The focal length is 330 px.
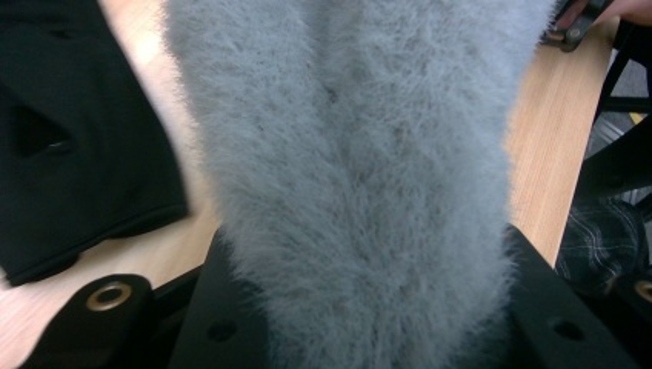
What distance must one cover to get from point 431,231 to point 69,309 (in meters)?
0.065

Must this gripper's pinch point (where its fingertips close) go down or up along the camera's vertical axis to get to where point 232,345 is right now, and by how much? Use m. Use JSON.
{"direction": "down", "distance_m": 0.018}

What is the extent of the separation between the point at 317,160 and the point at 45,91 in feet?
0.574

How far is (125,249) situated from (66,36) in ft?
0.383

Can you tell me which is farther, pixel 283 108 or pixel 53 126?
pixel 53 126

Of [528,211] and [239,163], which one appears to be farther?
[528,211]

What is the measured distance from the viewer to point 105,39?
182 millimetres

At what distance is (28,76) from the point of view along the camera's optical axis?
0.161 metres

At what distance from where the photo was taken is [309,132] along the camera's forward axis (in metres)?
0.061

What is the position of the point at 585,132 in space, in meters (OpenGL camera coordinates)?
(0.217, 0.042, -0.275)

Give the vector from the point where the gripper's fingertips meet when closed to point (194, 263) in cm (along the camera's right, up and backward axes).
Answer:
(-8.0, -3.6, -6.4)

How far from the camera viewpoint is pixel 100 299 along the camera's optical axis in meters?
0.061

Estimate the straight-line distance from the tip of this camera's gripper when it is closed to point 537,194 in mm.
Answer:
200

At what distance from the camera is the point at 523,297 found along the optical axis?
5.9 centimetres

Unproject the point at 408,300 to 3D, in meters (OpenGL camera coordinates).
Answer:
(0.014, -0.019, -0.055)

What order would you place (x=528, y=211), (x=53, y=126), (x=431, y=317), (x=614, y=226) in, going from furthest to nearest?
(x=614, y=226)
(x=528, y=211)
(x=53, y=126)
(x=431, y=317)

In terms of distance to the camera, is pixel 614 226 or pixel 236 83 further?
pixel 614 226

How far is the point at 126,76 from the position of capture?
0.180m

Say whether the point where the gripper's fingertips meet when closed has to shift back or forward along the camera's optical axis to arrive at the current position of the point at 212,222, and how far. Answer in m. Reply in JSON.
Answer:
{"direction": "forward", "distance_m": 0.072}

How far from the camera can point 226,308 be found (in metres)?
0.058

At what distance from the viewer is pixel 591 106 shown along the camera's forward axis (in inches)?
11.24

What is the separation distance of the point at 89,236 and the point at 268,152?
0.446 ft

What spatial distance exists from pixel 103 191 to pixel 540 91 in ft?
1.049

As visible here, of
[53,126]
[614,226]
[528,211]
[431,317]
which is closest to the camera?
[431,317]

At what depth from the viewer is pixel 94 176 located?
0.159 m

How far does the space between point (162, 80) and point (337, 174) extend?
0.588 feet

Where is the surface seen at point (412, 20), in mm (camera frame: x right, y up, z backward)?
(16, 29, -60)
